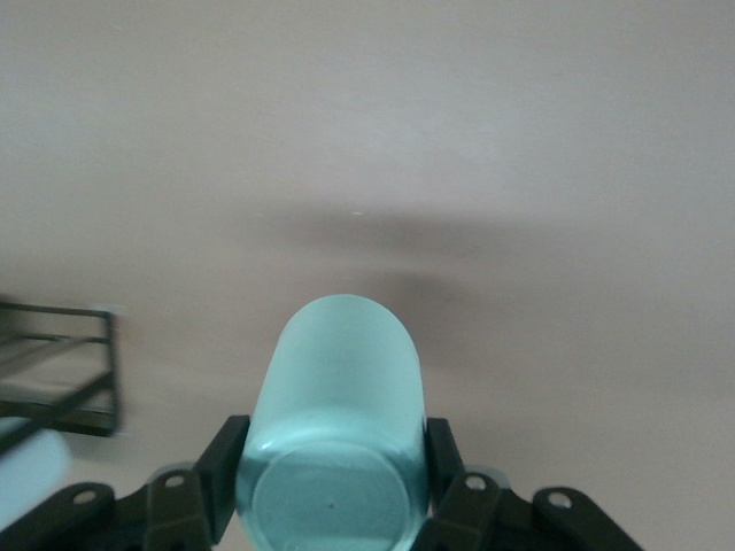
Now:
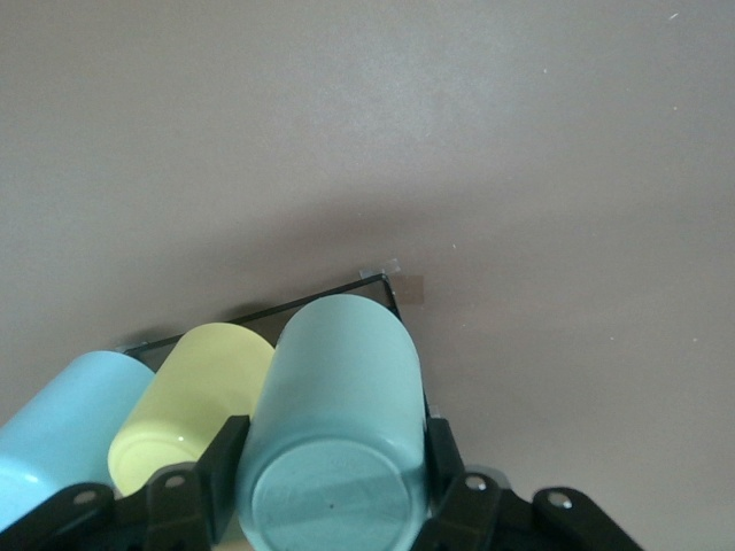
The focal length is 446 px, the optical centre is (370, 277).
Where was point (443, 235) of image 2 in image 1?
[161, 305]
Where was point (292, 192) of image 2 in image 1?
[60, 231]
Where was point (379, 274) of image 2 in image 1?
[105, 312]
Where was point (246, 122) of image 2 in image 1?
[40, 170]
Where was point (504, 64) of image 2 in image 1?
[231, 202]
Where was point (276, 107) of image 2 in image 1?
[63, 168]
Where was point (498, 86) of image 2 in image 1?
[224, 215]
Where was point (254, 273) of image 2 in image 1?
[19, 277]
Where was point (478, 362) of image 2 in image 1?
[167, 407]
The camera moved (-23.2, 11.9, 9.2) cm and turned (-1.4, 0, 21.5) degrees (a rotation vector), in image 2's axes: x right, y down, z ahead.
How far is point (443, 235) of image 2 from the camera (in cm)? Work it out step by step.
Match in image 1: (161, 305)
Lens distortion: small
Without the rotation = (161, 305) rotated by (1.4, 0, -21.5) degrees = (184, 369)
Disparity in x = 184 − 443 = -259 px
Pixels from centre = 184 − 370 = -186 px
Depth = (focal length × move right − pixels from centre × move ahead) / disparity = (446 × (-23.2) − (-186) × 9.2) / (-259) = (-10347.2 − (-1711.2)) / (-259) = -8636 / (-259) = 33.3 cm
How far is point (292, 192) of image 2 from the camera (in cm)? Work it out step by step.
Match in image 1: (60, 231)
Lens distortion: small
Without the rotation = (60, 231) rotated by (1.4, 0, -21.5) degrees = (63, 337)
Disparity in x = 63 − 292 = -229 px
Pixels from centre = 63 − 370 = -307 px
Depth = (focal length × move right − pixels from centre × move ahead) / disparity = (446 × (-23.2) − (-307) × 9.2) / (-229) = (-10347.2 − (-2824.4)) / (-229) = -7522.8 / (-229) = 32.9 cm
